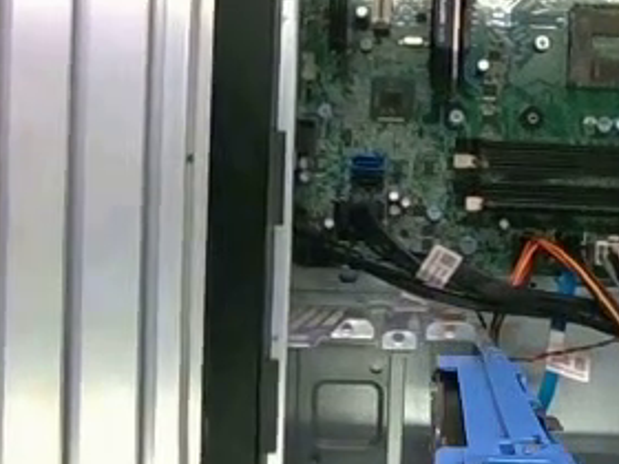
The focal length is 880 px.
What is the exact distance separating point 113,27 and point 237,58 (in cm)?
20.9

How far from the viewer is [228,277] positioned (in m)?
0.295

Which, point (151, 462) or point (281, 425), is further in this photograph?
point (151, 462)

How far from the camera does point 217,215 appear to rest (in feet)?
0.967

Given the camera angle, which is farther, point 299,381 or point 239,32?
point 299,381

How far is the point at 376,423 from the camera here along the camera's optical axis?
46.0 centimetres

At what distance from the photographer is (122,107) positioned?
481 mm

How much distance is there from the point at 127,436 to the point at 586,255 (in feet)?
0.844

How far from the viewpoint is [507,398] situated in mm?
195

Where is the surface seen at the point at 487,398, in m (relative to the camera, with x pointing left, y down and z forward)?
(-0.041, 0.039, 0.201)

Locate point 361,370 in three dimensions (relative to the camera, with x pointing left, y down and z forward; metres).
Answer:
(-0.028, 0.072, 0.460)

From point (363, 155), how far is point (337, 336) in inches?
6.04

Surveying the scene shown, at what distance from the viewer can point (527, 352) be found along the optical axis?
39.1 cm

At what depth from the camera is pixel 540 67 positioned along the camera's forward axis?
435 mm

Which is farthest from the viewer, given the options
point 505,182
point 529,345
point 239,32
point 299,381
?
point 299,381

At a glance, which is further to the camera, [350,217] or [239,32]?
[350,217]

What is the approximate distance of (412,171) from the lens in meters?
0.442

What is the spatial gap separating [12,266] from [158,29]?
145 mm

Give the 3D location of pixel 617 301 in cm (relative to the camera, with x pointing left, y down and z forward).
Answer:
(-14.4, 3.3, 39.4)

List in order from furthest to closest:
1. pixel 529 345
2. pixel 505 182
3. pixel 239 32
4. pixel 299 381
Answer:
pixel 299 381 > pixel 505 182 > pixel 529 345 > pixel 239 32

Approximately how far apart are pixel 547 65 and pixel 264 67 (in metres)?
0.197

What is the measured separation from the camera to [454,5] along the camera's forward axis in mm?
370

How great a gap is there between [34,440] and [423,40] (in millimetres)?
291
